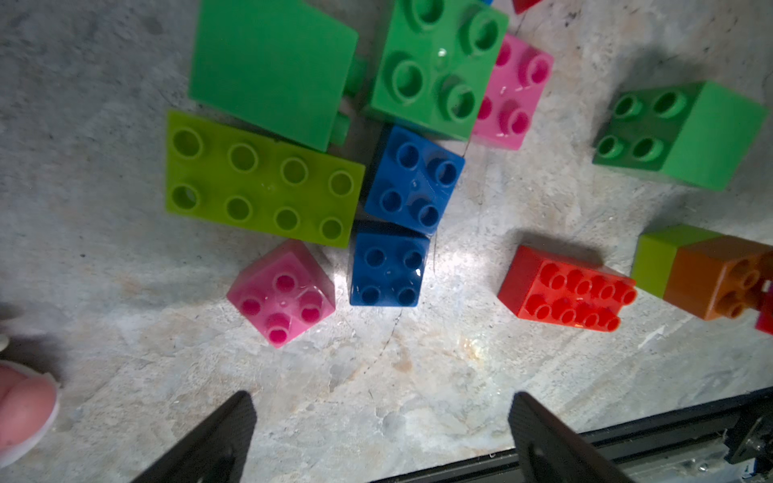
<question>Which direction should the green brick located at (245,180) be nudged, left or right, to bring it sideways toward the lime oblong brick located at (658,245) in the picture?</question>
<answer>right</answer>
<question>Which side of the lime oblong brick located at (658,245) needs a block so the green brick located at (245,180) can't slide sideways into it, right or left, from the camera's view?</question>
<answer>left</answer>
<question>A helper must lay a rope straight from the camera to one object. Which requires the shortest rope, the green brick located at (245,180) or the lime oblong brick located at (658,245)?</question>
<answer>the green brick</answer>
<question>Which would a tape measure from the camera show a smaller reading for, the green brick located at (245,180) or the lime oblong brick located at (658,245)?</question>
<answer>the green brick</answer>
